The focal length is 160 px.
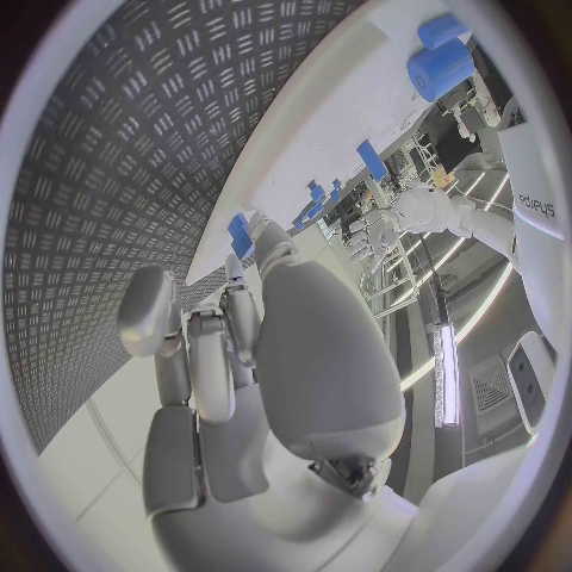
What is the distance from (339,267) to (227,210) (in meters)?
1.511

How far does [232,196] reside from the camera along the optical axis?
0.306 ft

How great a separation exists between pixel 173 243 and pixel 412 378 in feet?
7.016

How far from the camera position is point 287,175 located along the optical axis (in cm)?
9.8

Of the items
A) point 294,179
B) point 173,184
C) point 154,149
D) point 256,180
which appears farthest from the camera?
point 294,179

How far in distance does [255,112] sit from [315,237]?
4.766 ft

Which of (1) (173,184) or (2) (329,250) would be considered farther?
(2) (329,250)

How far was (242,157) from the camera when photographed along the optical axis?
0.255 feet

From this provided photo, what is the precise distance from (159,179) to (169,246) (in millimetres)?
50

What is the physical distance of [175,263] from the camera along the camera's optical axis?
11.8 centimetres

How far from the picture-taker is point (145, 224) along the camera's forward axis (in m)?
0.065

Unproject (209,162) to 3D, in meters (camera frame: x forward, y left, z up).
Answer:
(0.068, 0.036, 0.050)

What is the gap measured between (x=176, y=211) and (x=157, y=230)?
0.015m

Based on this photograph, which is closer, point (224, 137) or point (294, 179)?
point (224, 137)

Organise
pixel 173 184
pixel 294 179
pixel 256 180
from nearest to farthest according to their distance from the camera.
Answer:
pixel 173 184 < pixel 256 180 < pixel 294 179

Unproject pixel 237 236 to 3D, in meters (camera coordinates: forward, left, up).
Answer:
(0.125, 0.035, 0.032)

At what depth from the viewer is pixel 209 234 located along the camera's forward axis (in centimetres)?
11.3

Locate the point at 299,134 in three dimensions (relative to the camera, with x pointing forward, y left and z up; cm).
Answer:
(6.4, -0.9, 5.8)

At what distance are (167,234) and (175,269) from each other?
0.161 feet

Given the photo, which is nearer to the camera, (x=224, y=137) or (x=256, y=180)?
(x=224, y=137)

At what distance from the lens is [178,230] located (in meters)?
0.090

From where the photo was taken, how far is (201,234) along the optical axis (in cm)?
11.6

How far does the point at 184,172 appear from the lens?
0.061m
